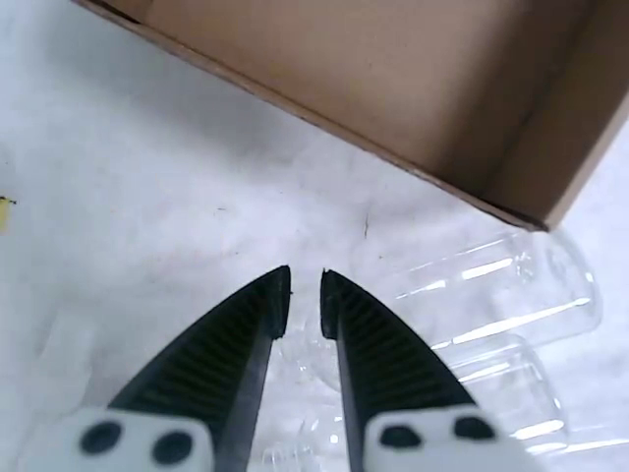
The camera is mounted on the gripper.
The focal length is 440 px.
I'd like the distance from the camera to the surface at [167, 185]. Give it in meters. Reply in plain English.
The surface at [167, 185] is at a depth of 0.179 meters.
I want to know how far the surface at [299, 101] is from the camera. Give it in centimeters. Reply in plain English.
Seen from the camera, the surface at [299, 101] lies at a depth of 17.6 centimeters.
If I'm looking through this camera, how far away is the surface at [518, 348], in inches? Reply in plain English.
The depth of the surface at [518, 348] is 7.5 inches.
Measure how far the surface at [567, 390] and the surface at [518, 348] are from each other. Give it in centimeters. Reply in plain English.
A string stretched from the surface at [567, 390] to the surface at [518, 348] would measure 3.0 centimeters.
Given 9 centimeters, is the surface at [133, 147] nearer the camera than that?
No.
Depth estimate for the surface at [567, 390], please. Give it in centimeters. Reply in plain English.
Relative to the camera, the surface at [567, 390] sits at a depth of 19.4 centimeters.
